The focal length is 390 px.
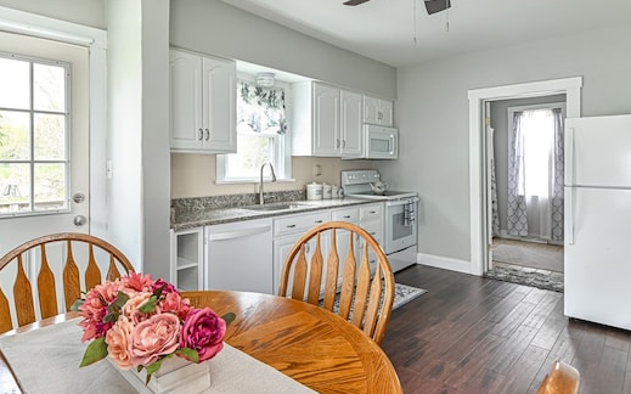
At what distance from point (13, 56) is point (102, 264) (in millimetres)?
1347

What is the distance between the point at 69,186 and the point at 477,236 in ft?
13.3

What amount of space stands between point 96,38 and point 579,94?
4.23m

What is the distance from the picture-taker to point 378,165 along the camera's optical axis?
211 inches

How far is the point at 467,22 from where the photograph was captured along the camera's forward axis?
3.53m

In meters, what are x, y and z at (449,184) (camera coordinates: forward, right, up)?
(4.77, 1.58, 0.16)

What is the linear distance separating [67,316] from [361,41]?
361 cm

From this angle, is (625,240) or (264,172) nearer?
(625,240)

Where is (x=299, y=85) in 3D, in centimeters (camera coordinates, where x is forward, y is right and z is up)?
(398, -17, 114)

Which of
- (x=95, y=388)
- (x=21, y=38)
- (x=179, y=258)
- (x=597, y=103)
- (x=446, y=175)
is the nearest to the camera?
(x=95, y=388)

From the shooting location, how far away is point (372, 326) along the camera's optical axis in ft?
4.37

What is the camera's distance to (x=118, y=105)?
7.89 feet

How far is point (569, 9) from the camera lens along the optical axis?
3.27m

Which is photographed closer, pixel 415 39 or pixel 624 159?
pixel 624 159

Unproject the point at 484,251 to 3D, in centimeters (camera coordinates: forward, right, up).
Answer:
(465, 193, -62)

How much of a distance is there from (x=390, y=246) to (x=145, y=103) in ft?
10.1

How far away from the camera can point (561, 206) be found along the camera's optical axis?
20.3 feet

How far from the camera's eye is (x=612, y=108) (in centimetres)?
376

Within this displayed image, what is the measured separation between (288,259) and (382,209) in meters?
2.85

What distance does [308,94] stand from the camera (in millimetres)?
3920

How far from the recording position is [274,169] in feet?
13.3

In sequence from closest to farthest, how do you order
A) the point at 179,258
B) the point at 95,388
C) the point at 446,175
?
1. the point at 95,388
2. the point at 179,258
3. the point at 446,175

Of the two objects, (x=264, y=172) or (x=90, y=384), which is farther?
(x=264, y=172)
